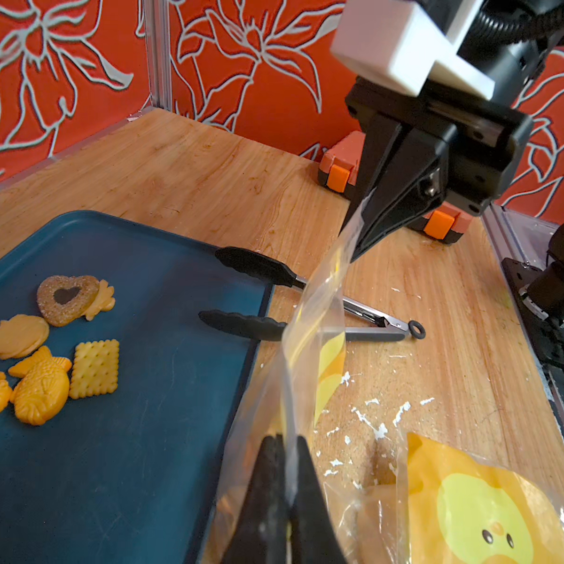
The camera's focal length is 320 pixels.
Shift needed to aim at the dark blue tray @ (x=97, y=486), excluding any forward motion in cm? 13.2 centimeters left / 13.2 centimeters down
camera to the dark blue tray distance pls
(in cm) 21.6 centimeters
